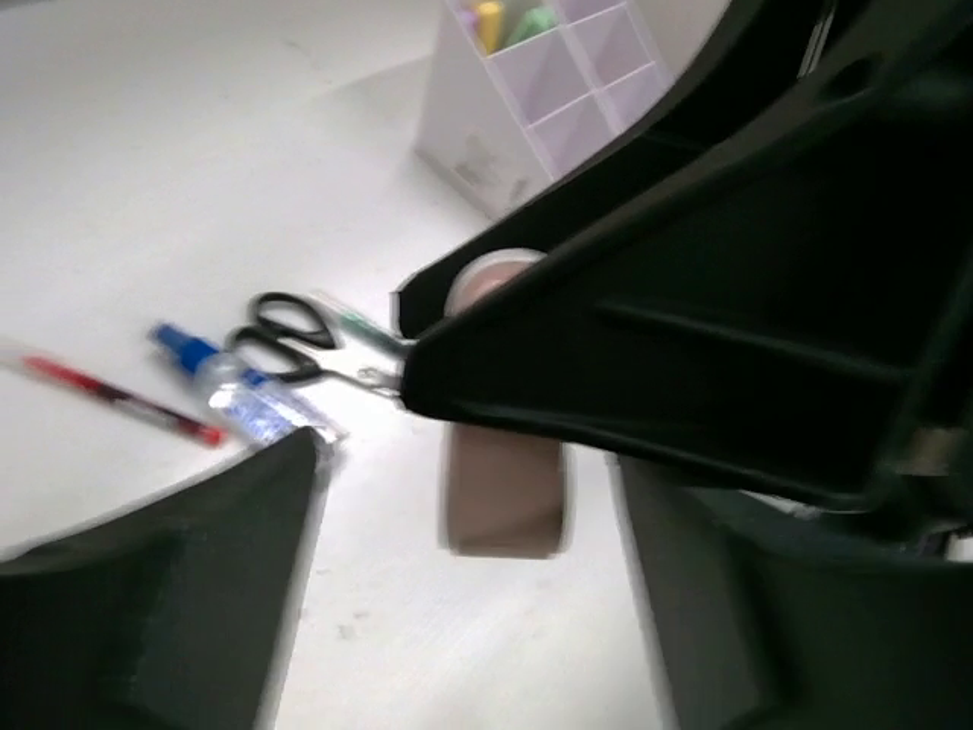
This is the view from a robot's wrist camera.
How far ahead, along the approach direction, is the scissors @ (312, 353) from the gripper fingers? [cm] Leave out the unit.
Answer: 17.3
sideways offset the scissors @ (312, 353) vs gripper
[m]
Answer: 0.110 left
